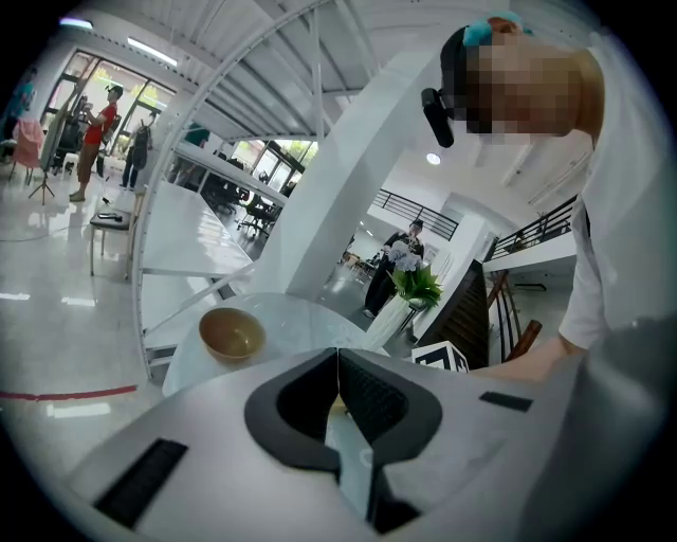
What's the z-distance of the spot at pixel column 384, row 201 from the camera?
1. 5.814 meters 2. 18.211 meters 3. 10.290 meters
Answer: 1
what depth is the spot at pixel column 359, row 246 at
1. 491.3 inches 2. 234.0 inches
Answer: 2
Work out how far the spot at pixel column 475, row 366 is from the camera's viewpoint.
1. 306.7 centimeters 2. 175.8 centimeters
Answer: 2
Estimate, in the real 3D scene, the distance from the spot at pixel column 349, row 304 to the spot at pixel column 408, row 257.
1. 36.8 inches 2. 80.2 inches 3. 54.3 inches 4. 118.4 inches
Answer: 2
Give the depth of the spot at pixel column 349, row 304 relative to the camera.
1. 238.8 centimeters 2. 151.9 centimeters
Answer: 1
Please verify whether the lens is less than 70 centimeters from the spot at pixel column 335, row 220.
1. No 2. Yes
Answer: 2
